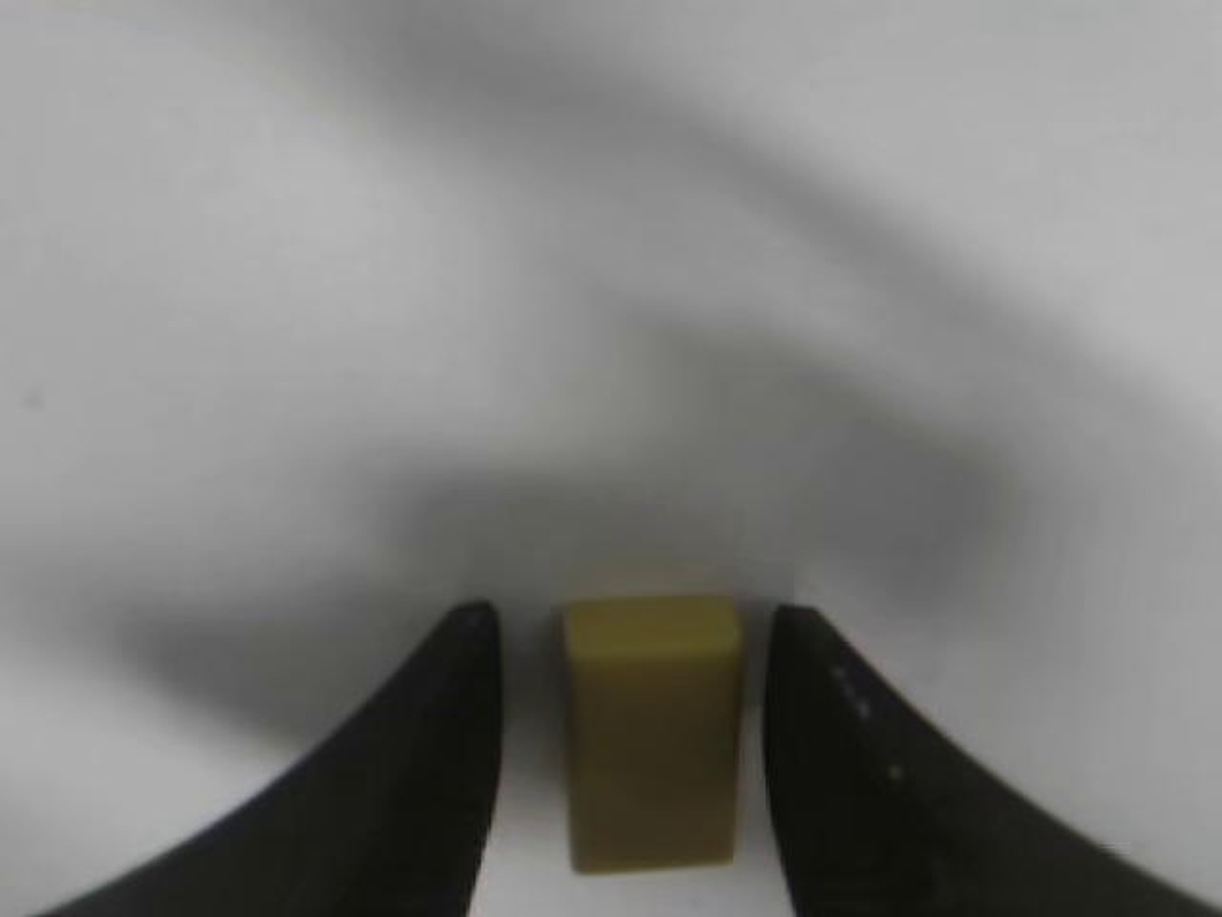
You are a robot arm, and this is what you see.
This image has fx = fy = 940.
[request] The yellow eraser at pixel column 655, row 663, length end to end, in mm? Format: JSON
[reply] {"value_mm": 33}
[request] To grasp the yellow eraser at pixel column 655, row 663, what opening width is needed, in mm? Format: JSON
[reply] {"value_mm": 20}
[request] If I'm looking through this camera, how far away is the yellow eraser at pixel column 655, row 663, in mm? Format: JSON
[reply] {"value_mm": 110}
